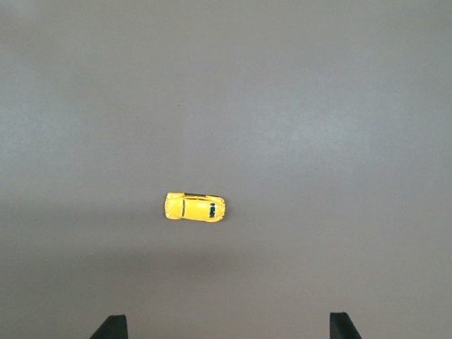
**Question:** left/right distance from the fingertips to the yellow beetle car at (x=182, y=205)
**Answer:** left: 10.5 centimeters

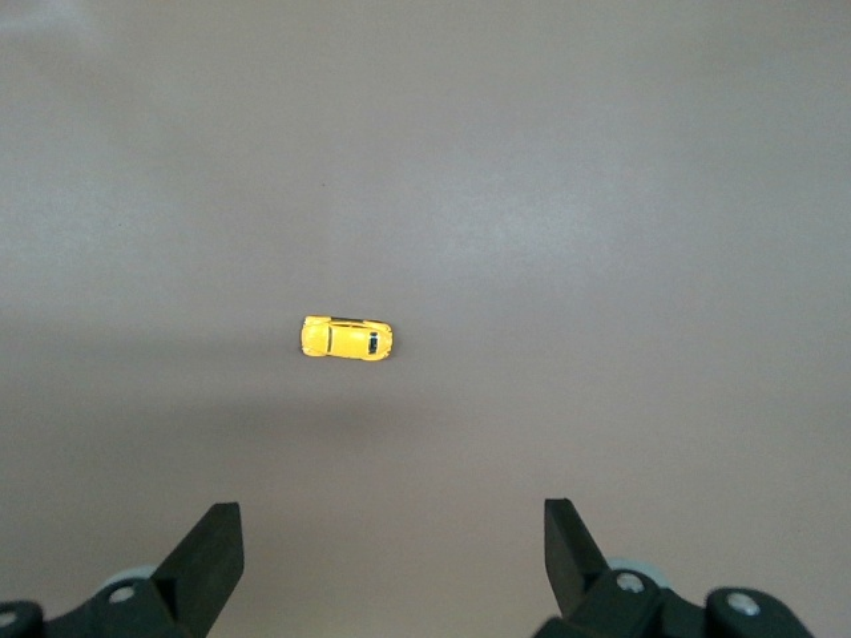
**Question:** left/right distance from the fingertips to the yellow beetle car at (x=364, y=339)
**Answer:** left: 5.8 centimeters

